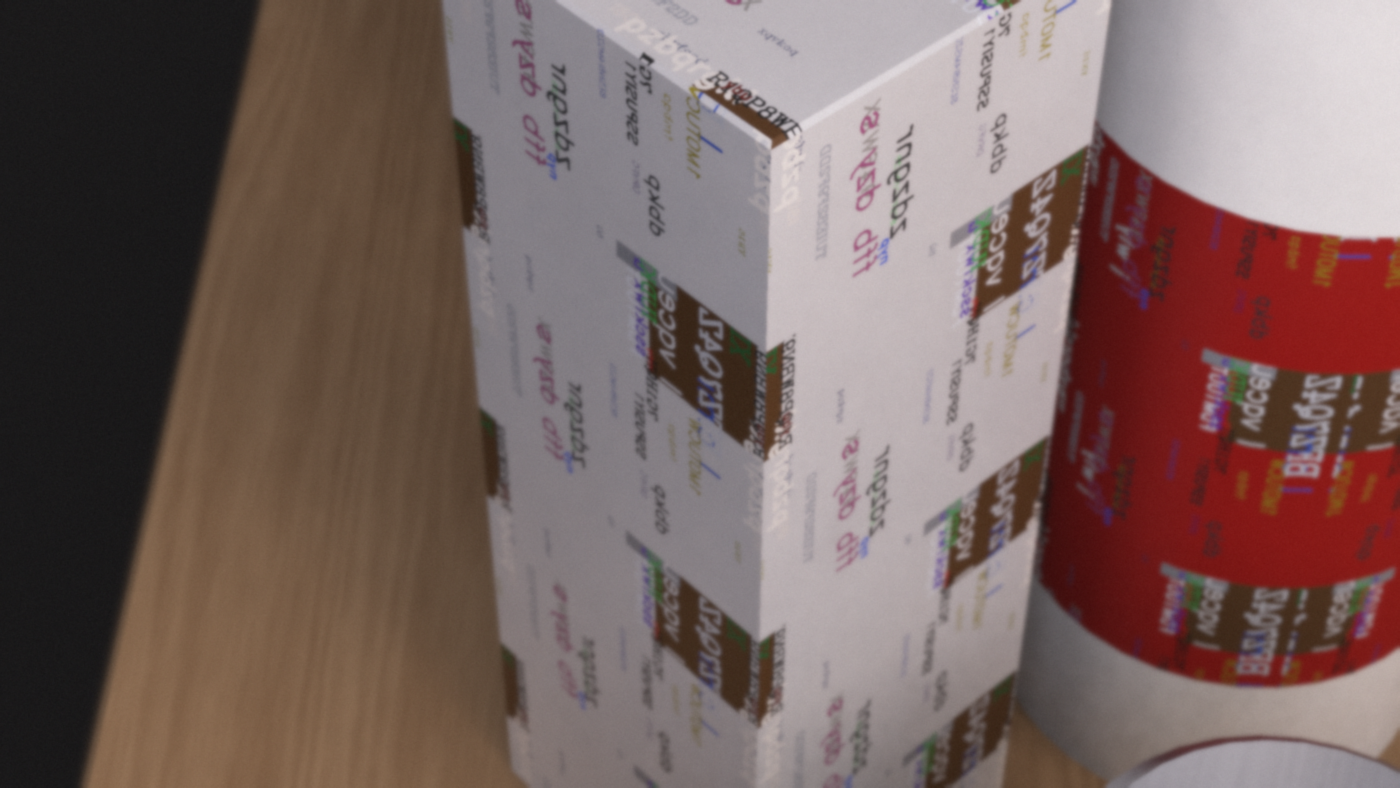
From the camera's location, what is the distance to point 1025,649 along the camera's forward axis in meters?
0.52

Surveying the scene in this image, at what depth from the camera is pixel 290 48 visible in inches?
27.16

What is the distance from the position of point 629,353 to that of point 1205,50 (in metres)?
0.10

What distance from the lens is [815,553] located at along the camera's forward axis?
40.4 centimetres

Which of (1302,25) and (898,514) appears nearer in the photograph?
(1302,25)

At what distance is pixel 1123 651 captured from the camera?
0.49 m

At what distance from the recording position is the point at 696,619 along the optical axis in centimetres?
42.1

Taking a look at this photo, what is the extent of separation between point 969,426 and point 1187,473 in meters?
0.05

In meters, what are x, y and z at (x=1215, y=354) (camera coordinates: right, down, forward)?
(0.087, -0.007, 0.429)

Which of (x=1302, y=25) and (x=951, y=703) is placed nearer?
(x=1302, y=25)

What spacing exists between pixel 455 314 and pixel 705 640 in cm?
21.2

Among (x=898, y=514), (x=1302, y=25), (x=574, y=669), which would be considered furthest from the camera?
(x=574, y=669)

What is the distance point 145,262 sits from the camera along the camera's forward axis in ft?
5.07

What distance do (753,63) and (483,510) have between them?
243 millimetres

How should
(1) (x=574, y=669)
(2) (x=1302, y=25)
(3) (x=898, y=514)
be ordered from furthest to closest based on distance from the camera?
1. (1) (x=574, y=669)
2. (3) (x=898, y=514)
3. (2) (x=1302, y=25)

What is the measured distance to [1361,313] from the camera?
0.41 meters

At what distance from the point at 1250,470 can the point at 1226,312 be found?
0.04 meters

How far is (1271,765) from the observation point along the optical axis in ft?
1.27

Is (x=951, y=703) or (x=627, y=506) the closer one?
(x=627, y=506)

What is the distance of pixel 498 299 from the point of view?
41.8cm

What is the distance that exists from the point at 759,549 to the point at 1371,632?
0.487ft

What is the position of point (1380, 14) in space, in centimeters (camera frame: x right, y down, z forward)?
(10.0, -5.6, 37.4)

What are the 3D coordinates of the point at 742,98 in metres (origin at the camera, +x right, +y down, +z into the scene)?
(0.006, -0.040, 0.341)
